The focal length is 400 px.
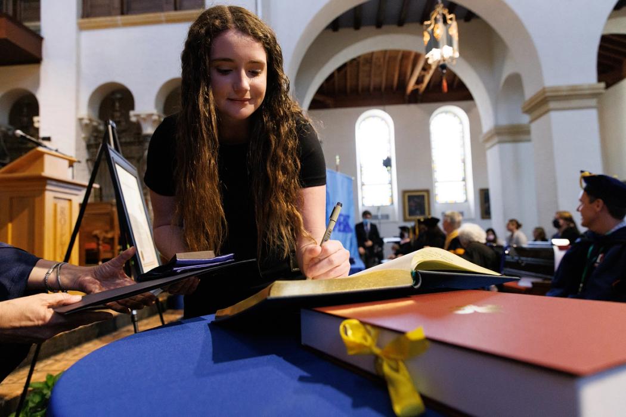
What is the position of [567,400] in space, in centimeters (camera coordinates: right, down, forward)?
(16, 12, 26)

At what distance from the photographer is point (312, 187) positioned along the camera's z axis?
1.20 meters

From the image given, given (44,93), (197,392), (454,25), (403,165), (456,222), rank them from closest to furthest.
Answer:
(197,392), (456,222), (454,25), (44,93), (403,165)

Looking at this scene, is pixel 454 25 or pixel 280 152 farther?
pixel 454 25

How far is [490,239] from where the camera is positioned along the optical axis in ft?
30.8

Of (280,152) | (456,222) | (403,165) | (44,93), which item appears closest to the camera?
(280,152)

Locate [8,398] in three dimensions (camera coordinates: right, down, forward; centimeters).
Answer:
(-136, 85, 181)

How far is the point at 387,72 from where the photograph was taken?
14031 mm

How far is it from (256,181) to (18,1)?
36.8ft

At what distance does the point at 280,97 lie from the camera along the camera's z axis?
123 cm

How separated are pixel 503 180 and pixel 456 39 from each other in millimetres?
4337

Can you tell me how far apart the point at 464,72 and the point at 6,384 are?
10.9m

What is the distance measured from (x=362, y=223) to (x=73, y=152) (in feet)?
20.2

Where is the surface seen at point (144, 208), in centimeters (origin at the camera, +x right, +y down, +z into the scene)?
(-87, 0, 210)

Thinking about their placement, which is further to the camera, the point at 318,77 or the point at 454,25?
the point at 318,77

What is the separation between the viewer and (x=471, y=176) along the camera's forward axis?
583 inches

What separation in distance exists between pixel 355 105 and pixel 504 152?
6350 millimetres

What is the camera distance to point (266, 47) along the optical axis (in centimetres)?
116

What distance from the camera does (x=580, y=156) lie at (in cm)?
678

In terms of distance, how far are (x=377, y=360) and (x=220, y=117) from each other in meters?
0.97

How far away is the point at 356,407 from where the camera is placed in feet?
1.19

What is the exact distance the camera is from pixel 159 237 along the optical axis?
46.3 inches

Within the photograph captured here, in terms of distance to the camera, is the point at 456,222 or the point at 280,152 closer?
the point at 280,152
